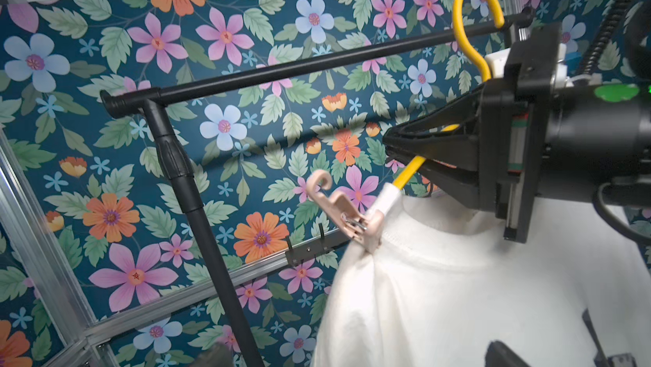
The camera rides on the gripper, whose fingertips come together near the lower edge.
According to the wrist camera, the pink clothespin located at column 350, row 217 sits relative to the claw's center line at 11 mm up.
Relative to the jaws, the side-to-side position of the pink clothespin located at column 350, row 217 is 7 mm left.
